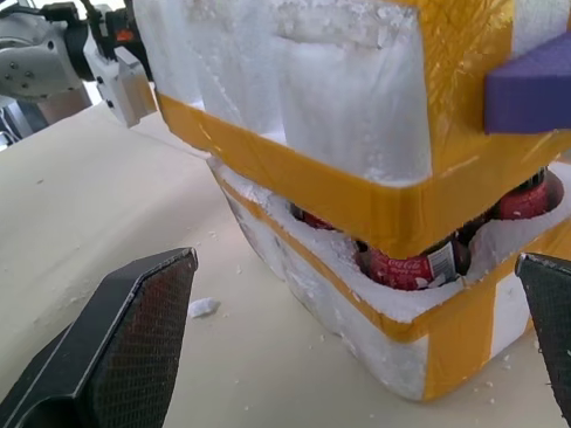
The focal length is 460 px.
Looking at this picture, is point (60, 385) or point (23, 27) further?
point (23, 27)

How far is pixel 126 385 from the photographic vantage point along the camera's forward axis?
66 mm

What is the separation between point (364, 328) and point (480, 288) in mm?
67

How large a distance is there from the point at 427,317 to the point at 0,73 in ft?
1.225

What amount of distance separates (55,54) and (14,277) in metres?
0.260

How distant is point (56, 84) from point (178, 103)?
150mm

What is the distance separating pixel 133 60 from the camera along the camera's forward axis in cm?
35.8

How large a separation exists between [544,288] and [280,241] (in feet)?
0.794

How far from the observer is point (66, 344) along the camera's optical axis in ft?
0.208

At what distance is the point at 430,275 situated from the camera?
0.242 meters

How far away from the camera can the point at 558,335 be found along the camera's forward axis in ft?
0.280

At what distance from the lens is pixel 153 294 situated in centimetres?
7.8

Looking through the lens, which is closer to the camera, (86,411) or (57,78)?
(86,411)

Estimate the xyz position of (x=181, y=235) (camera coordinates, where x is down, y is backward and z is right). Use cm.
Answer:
(2.4, -49.0, -11.0)

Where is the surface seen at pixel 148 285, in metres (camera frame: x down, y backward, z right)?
(0.012, -0.076, -0.023)

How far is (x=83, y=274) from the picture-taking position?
476 mm

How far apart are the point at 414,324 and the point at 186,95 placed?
19.2 centimetres

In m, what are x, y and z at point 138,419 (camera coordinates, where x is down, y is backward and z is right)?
(0.032, -0.069, -0.023)

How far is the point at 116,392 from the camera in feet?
0.206

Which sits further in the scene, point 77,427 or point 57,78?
point 57,78

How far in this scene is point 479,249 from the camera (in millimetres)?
255
